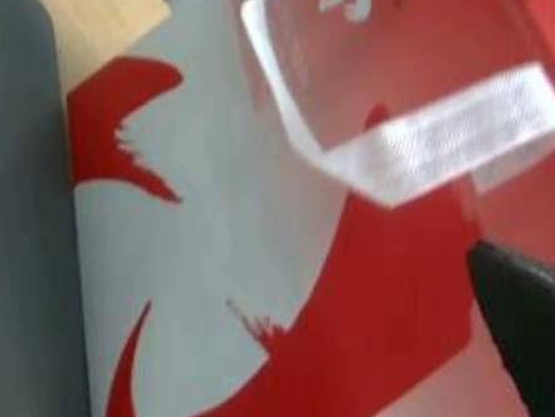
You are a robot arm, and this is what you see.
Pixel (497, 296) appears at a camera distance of 119 millimetres.
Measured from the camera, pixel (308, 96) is 323 millimetres away.
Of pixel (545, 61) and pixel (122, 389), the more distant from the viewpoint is pixel (122, 389).
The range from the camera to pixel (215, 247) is 317 millimetres.
